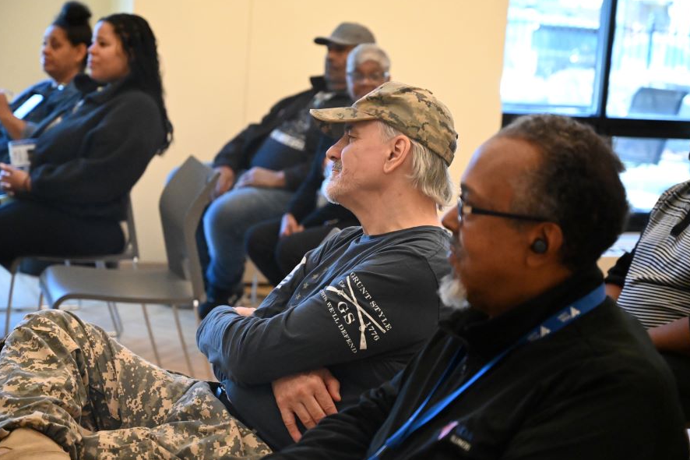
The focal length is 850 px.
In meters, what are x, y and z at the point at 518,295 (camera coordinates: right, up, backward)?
(0.23, -0.09, -1.15)

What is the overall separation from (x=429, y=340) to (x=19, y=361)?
834 millimetres

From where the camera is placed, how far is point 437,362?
126 cm

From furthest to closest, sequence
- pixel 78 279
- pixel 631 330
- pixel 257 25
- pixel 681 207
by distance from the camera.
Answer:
pixel 257 25, pixel 78 279, pixel 681 207, pixel 631 330

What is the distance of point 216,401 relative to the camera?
171 centimetres

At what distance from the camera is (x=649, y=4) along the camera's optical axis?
18.5 ft

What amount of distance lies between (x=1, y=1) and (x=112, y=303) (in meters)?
2.36

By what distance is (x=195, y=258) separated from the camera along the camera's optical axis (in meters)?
2.94

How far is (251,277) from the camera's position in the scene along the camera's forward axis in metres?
5.05

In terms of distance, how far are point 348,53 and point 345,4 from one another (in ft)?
2.92

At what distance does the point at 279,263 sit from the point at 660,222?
71.7 inches

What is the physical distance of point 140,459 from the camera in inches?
60.8

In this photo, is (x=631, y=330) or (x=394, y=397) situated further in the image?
(x=394, y=397)

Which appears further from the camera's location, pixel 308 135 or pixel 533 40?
pixel 533 40

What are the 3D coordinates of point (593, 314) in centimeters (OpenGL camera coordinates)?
(32, -11, -108)

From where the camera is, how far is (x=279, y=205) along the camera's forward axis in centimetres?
423

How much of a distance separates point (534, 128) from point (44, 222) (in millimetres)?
2712

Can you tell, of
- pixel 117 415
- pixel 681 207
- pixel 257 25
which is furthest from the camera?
pixel 257 25

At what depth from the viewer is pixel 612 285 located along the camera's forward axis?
8.11ft

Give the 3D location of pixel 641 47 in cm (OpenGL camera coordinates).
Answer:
(200, 123, -572)

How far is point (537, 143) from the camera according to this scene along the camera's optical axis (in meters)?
1.12

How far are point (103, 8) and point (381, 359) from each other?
175 inches

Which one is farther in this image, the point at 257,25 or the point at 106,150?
the point at 257,25
